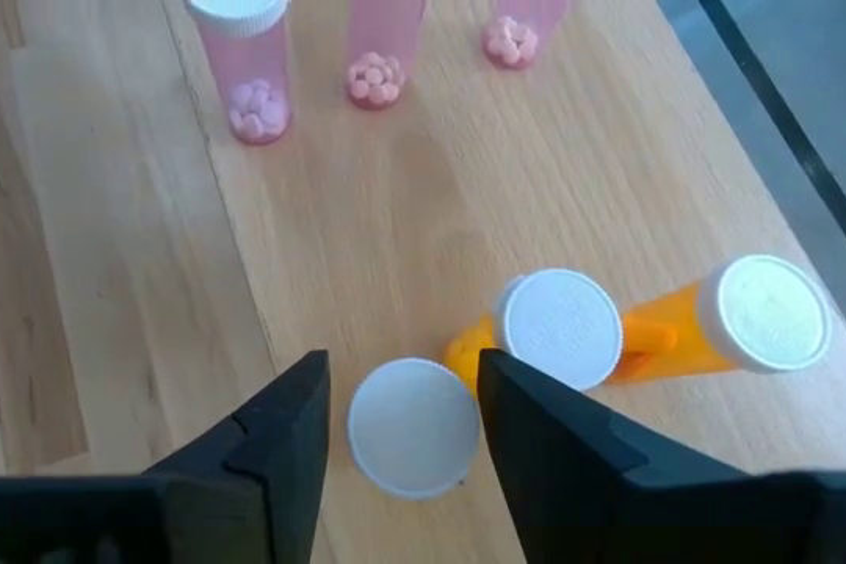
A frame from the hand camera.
gripper tip distance to the ribbed matt white plastic cap at <763, 312>: 7.9 centimetres
